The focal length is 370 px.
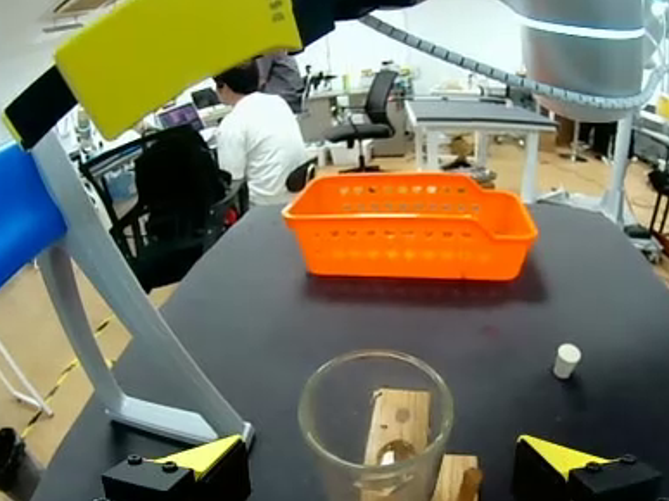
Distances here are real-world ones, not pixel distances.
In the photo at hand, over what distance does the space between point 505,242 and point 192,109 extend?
2236mm

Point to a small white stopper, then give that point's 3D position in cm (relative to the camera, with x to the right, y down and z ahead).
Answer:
(567, 361), at (19.8, 9.0, 25.6)

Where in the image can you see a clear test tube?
(377, 465)

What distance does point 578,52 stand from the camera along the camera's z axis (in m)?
0.189

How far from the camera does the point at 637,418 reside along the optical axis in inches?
8.20

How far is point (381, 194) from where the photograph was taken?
52.8cm

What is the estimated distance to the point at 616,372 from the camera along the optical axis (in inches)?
10.13

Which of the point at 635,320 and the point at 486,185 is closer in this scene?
the point at 635,320

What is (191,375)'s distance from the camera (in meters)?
0.228

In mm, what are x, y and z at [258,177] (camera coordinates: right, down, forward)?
(-333, -325, 1564)

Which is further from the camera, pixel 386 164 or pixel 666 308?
pixel 386 164

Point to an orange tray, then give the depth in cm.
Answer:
[412,227], 39.0 cm

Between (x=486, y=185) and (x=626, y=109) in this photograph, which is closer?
(x=626, y=109)

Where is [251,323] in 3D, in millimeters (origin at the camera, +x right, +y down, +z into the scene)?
(-95, 81, 404)

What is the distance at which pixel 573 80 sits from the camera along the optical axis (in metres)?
0.208

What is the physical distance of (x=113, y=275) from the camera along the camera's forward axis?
0.190 m

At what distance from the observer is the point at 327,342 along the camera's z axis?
360mm

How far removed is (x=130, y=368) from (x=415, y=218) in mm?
363

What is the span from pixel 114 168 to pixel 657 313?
4.601 ft

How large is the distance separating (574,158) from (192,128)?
13.549 feet
